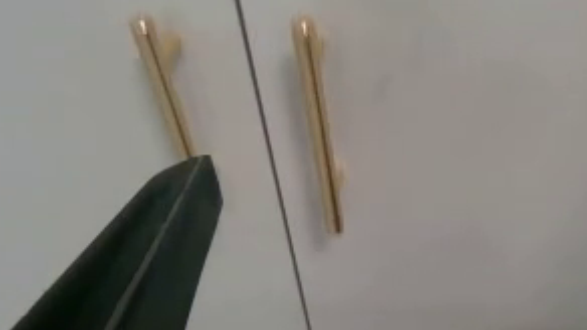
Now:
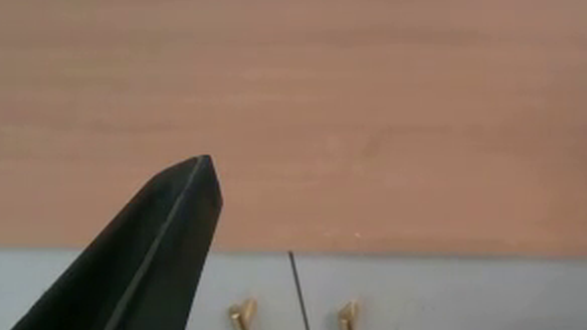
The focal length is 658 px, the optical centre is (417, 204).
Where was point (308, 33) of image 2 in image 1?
out of view
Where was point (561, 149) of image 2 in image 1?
out of view
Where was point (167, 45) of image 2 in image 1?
out of view
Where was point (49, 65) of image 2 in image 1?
out of view
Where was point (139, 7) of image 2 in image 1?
out of view
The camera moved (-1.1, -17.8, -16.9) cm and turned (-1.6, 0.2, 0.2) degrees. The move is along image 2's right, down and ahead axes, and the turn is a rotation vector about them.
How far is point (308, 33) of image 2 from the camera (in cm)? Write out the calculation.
In image 1: out of view, so can't triangulate
Depth ≈ 61.6 cm
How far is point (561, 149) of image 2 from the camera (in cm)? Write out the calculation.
In image 1: out of view, so can't triangulate
Depth ≈ 49.1 cm
